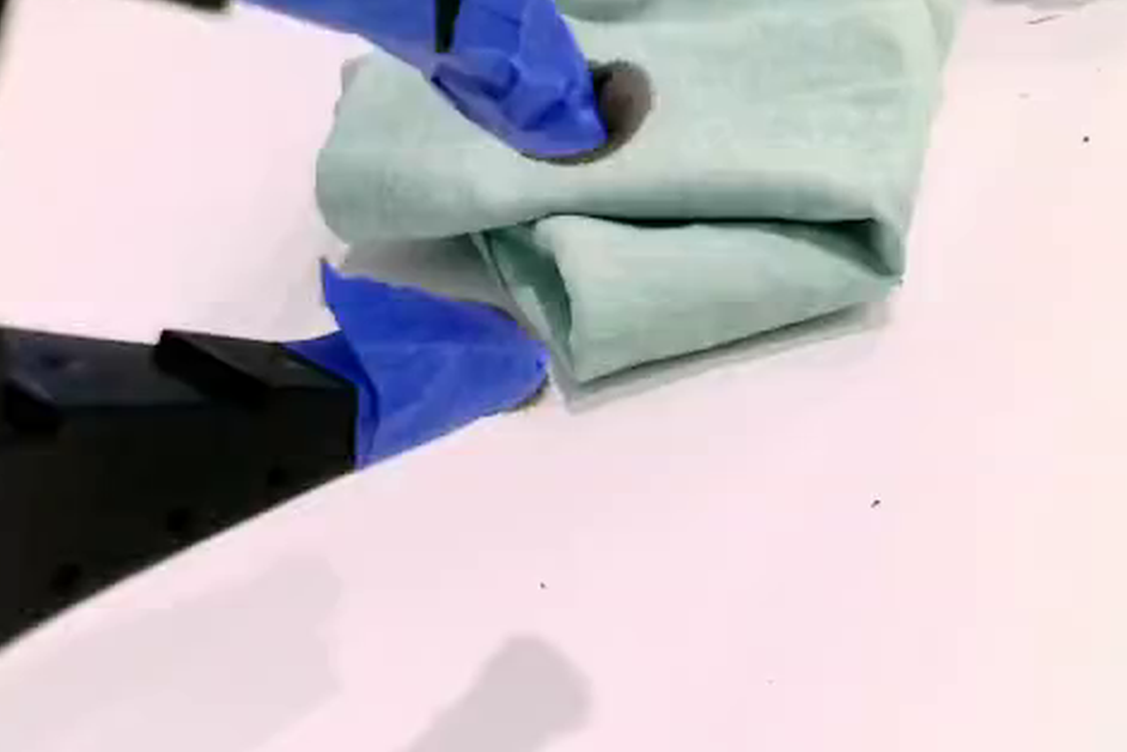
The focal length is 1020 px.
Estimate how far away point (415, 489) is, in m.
0.16
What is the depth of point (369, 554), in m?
0.15
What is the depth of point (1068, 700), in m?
0.12
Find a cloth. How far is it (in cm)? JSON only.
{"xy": [750, 211], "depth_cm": 18.0}
